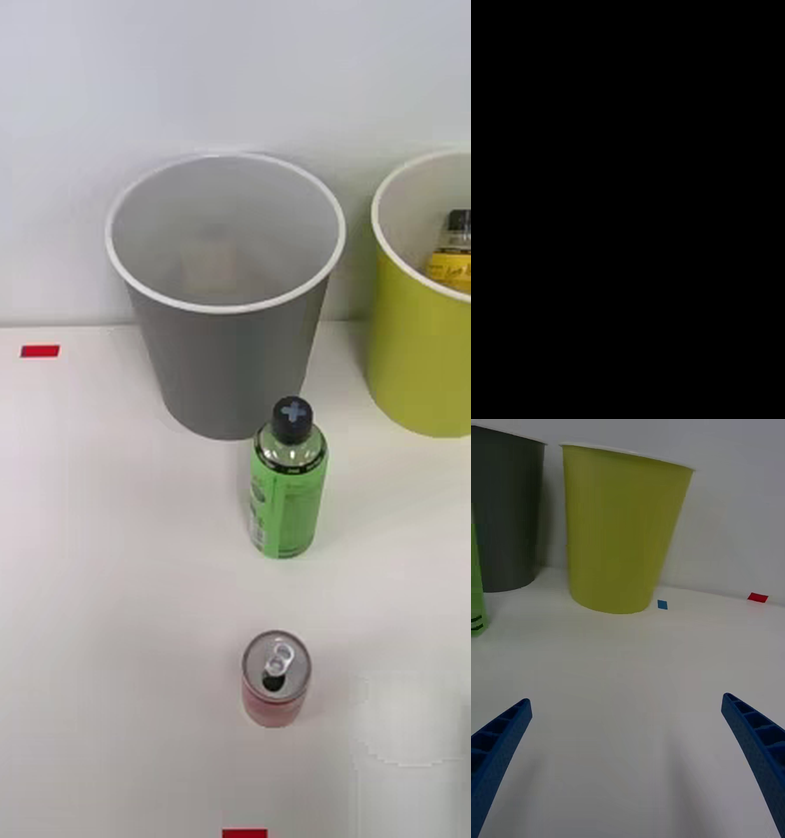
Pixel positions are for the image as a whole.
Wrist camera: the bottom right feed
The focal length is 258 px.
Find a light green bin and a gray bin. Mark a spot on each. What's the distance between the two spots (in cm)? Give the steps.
Light green bin: pixel (619, 527), depth ≈ 35.5 cm
Gray bin: pixel (503, 511), depth ≈ 37.2 cm
Offset across the image ≈ 17.3 cm
Depth offset = 37.2 − 35.5 = 1.7 cm
Distance = √(offset across the image² + depth offset²) = √(17.3² + 1.7²) = 17.4 cm
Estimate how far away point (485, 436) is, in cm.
31.1
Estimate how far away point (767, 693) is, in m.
0.324
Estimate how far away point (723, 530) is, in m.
0.524
